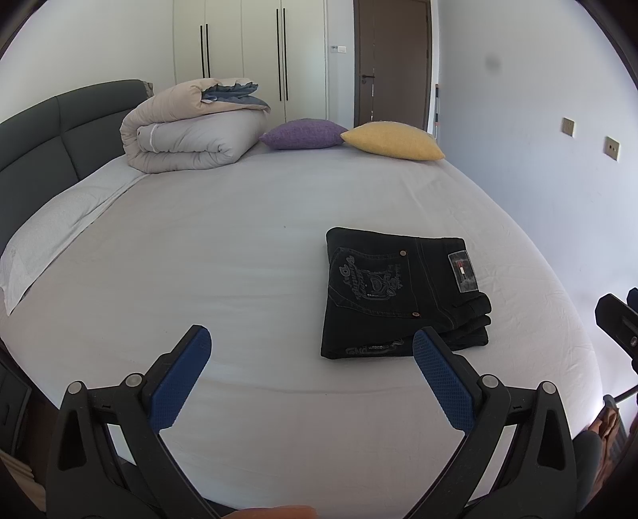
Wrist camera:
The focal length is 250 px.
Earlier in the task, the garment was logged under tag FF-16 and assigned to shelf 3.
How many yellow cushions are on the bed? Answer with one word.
One
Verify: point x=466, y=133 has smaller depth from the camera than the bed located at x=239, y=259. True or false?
false
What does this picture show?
A robot gripper with two blue-padded fingers reaches over a bed with white bedding, where a folded dark garment, two colored cushions and a folded quilt are lying.
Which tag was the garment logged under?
The garment was logged under tag FF-16.
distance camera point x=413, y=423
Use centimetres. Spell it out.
twenty-nine centimetres
